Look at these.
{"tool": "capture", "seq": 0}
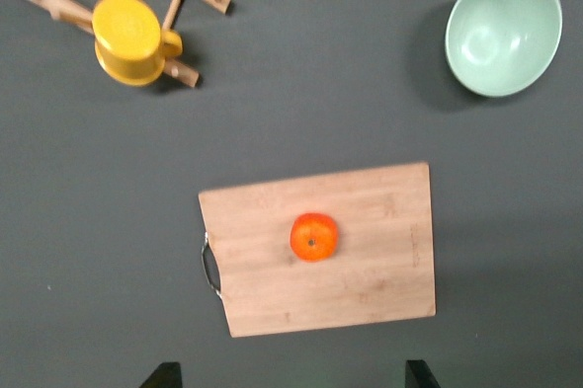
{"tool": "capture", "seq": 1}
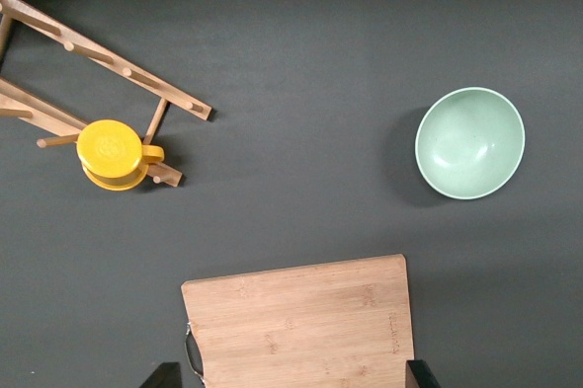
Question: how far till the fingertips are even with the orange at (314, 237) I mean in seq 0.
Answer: Around 35.0 cm forward.

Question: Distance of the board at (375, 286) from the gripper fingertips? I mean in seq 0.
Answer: 43.8 cm.

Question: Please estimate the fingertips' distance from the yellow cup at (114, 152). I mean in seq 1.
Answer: The fingertips are 38.6 cm from the yellow cup at (114, 152).

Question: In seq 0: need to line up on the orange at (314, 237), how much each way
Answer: Shift it 0.4 cm to the right and 3.7 cm up.

